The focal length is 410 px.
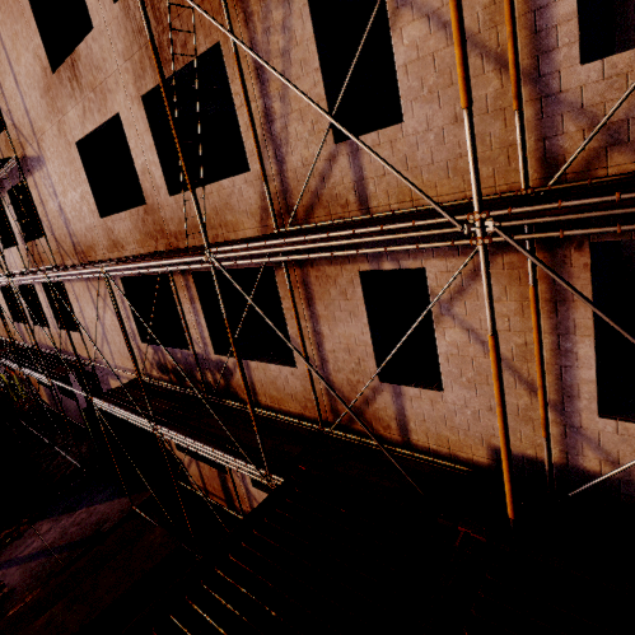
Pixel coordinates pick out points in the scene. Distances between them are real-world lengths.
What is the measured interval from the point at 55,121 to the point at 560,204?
13.7 meters

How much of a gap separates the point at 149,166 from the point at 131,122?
106cm

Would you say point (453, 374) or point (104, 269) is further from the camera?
point (104, 269)

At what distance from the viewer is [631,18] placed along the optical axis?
9.23 m

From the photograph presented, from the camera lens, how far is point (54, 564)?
40.1 ft

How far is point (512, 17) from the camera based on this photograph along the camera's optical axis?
401cm

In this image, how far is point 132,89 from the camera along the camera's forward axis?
342 inches

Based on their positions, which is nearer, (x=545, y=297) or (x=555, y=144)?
(x=555, y=144)

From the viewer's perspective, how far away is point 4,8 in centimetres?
1110

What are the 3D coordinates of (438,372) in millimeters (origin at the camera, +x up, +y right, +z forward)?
(-1209, 2699, 9306)

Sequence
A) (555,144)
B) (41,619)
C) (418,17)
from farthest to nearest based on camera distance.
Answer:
1. (41,619)
2. (418,17)
3. (555,144)

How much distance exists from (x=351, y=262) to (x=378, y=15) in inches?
231

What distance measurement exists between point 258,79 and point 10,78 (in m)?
11.4

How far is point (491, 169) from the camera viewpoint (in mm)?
4878

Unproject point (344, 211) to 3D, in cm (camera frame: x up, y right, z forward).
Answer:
(168, 42, 640)

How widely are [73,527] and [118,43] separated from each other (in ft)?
46.8

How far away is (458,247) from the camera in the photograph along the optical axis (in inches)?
216

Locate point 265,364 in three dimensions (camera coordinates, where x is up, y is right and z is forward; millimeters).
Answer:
(-1038, -1181, 9153)

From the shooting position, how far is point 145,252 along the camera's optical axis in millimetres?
10805

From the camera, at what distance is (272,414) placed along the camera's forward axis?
30.2 feet

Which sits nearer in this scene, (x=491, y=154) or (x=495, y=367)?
(x=495, y=367)

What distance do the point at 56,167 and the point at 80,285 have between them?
4.21m

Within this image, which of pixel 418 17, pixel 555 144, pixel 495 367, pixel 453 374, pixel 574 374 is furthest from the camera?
pixel 453 374
